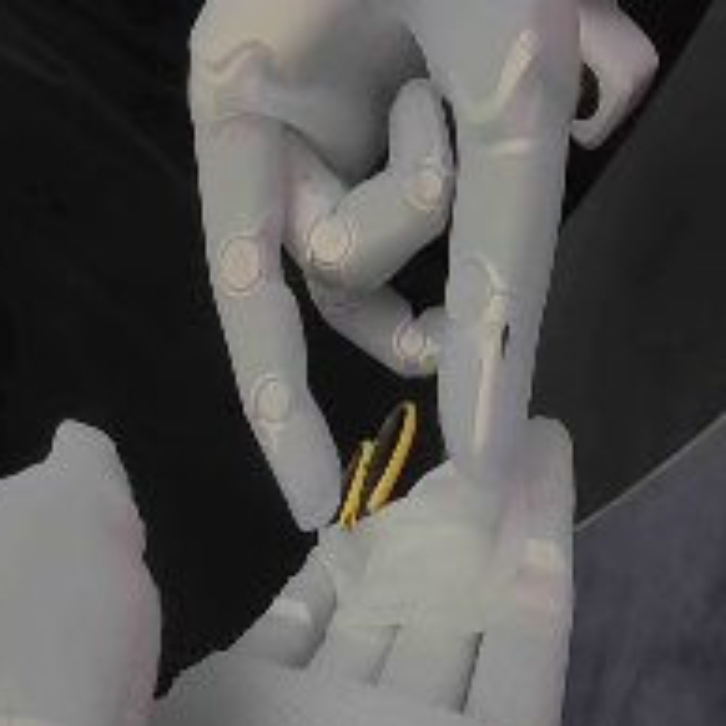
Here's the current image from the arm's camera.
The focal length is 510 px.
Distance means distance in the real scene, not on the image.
The distance of pixel [125, 72] from pixel [99, 140] is about 0.202 metres.
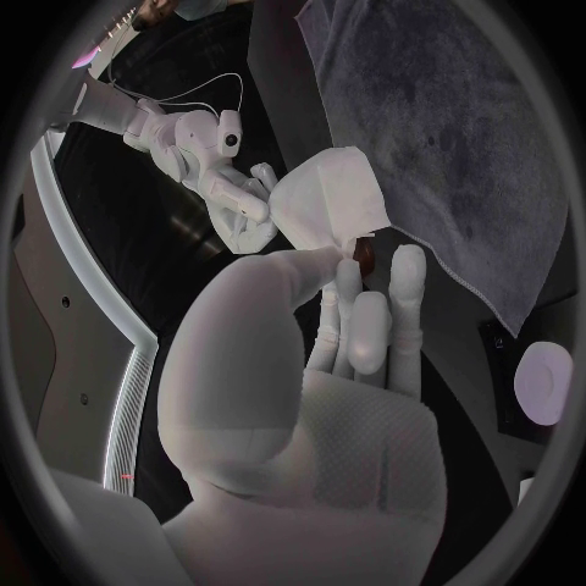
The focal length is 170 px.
The distance of pixel [361, 141] from pixel [365, 241] is about 0.146 metres.
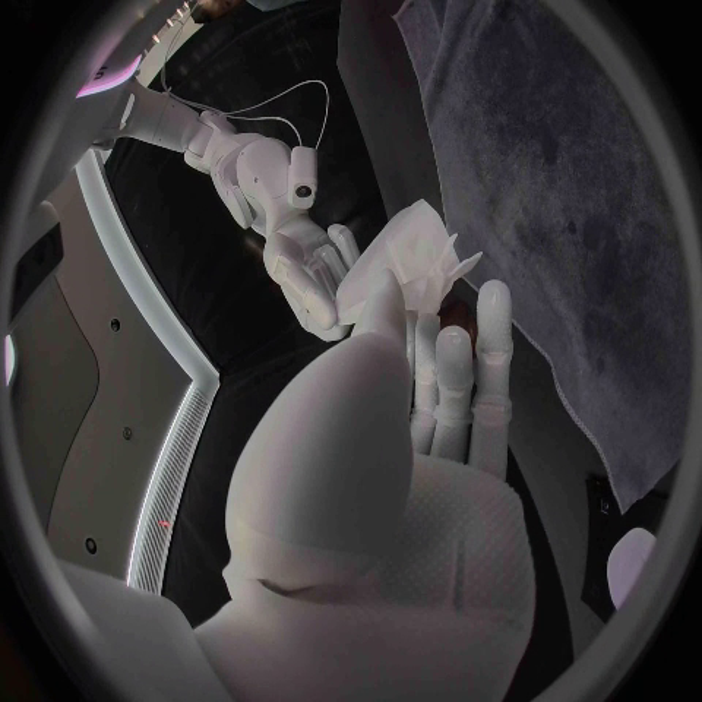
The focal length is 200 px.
The distance of pixel [486, 157] from pixel [253, 306] is about 1.296 metres.
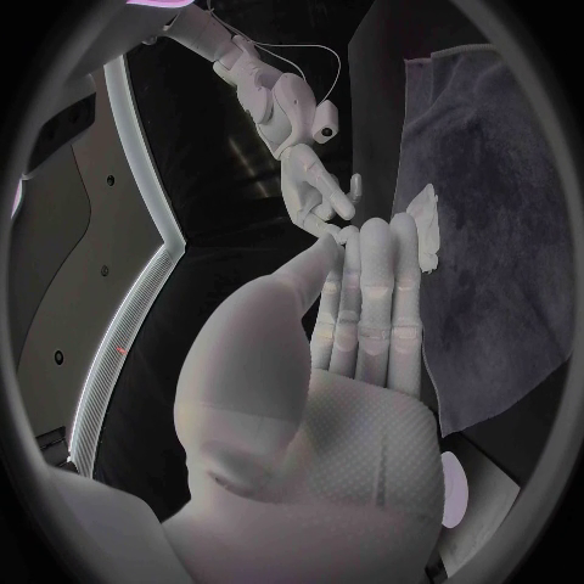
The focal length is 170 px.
The distance of the mask at [424, 225] from pixel [209, 177] is about 1.346 metres.
